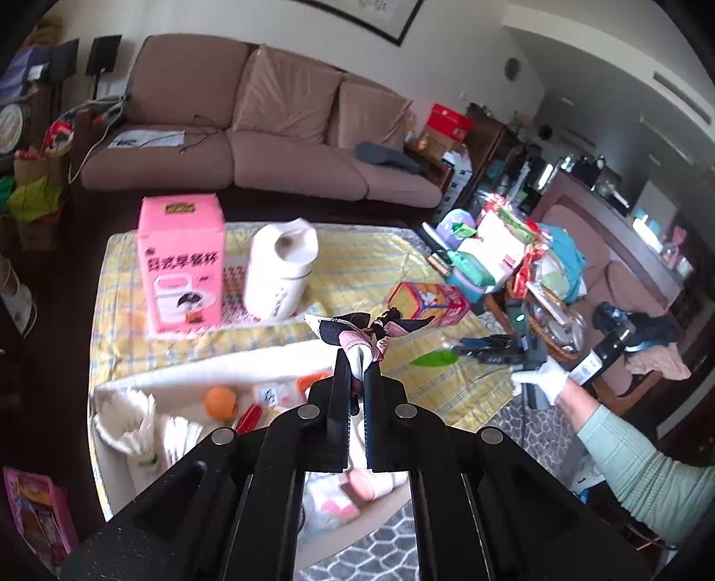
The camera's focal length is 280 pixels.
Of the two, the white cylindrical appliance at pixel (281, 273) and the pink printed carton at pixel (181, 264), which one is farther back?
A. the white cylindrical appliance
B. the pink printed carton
A. the white cylindrical appliance
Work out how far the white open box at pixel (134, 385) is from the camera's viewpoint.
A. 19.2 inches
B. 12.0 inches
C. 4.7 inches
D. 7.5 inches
D. 7.5 inches
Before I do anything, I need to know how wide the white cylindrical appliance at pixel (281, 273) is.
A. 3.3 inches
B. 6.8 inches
A. 3.3 inches
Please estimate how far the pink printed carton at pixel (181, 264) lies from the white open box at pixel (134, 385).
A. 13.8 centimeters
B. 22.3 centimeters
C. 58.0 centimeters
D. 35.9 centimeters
A. 13.8 centimeters
